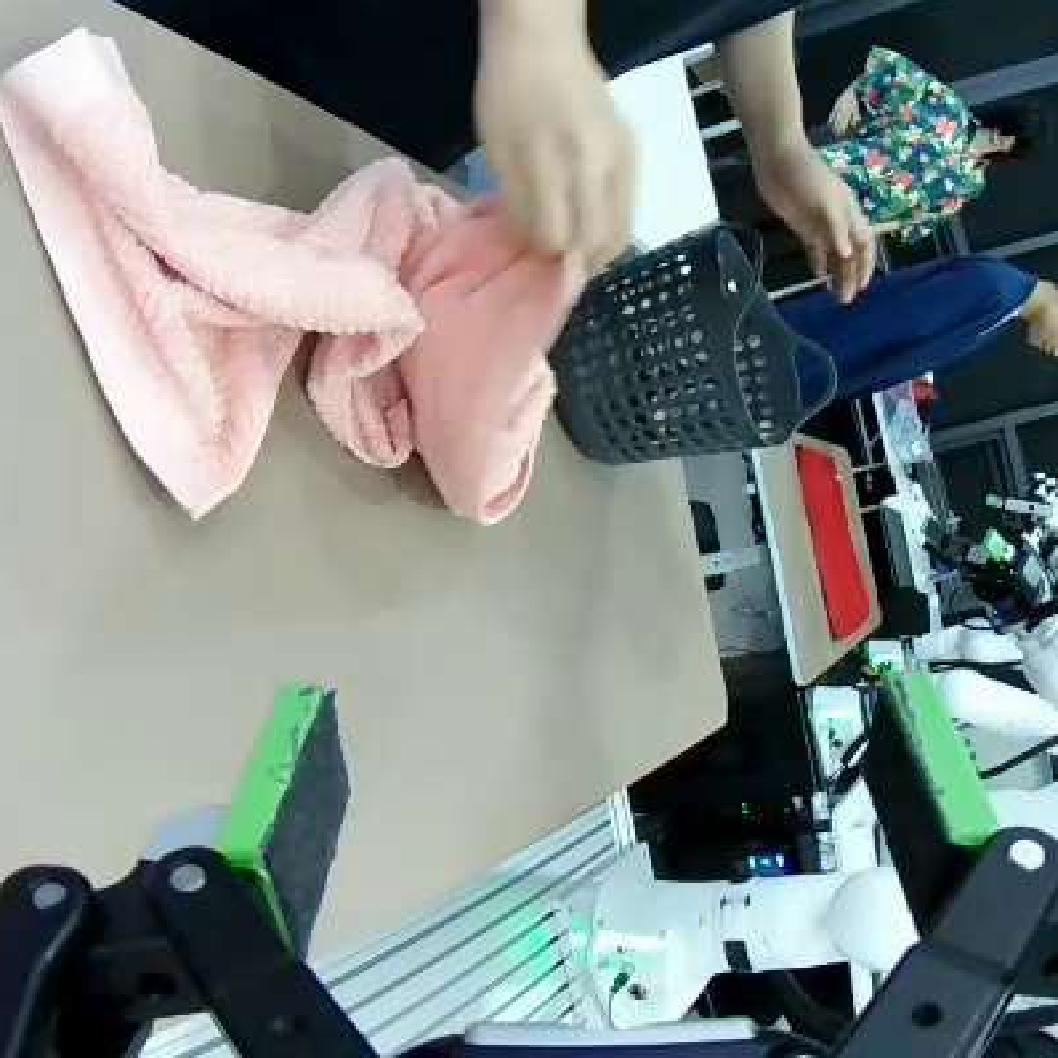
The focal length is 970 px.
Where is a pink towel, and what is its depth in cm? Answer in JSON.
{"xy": [192, 285], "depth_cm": 50.9}
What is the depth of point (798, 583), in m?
2.11
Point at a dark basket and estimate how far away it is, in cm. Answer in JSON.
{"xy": [676, 354], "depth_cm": 90.9}
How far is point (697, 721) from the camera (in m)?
1.12
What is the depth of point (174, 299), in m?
0.50
